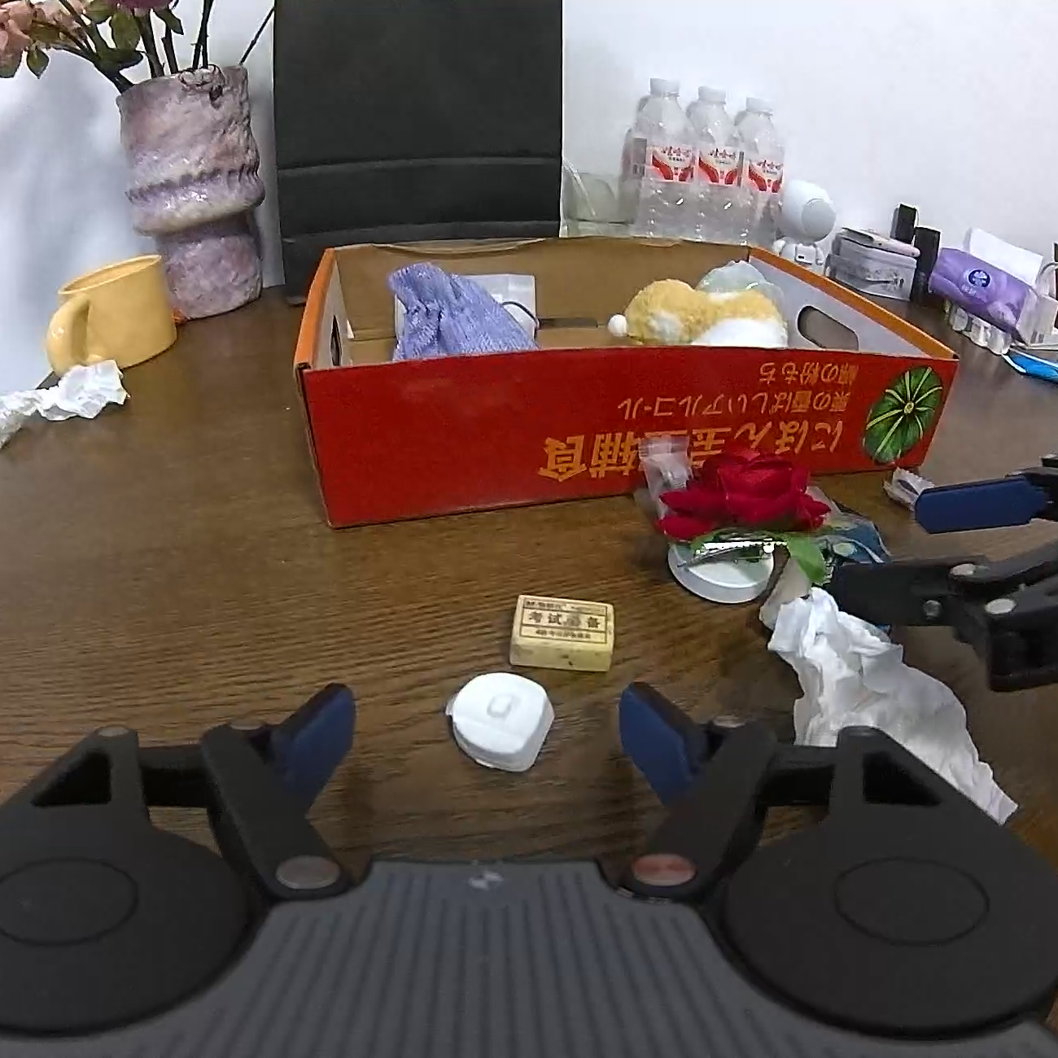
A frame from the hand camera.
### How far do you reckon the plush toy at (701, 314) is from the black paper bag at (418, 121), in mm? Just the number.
314

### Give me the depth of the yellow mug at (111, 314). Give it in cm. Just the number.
38.5

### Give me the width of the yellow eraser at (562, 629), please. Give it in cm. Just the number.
2.3

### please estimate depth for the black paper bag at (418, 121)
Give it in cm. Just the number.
43.4

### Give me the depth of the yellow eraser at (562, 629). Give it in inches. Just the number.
7.4

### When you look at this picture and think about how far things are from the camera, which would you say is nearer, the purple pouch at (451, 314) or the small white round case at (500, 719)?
small white round case

